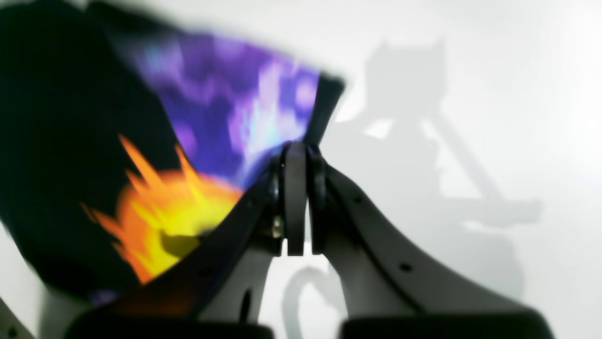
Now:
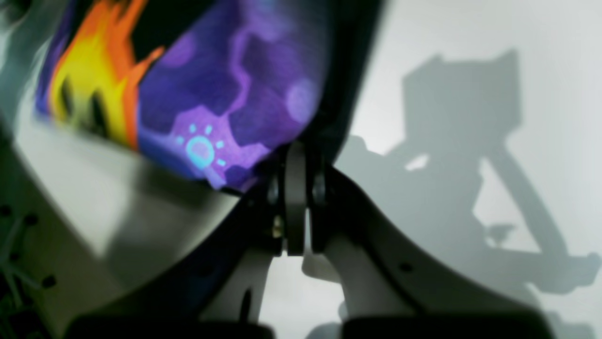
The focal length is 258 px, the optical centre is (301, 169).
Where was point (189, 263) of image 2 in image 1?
on the gripper
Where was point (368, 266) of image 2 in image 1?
on the gripper
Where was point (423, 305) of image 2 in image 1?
on the gripper
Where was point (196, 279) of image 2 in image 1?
on the gripper
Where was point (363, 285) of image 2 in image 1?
on the gripper
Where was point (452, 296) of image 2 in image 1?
on the gripper
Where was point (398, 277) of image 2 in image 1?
on the gripper
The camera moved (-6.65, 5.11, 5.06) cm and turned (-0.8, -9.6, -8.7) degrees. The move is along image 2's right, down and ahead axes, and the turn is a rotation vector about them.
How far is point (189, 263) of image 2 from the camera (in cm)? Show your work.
Same point in image 1: it moves with the camera, so can't triangulate
Estimated depth ≈ 6.0 cm
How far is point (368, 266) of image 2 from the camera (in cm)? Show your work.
Same point in image 1: it moves with the camera, so can't triangulate
Estimated depth ≈ 6.2 cm
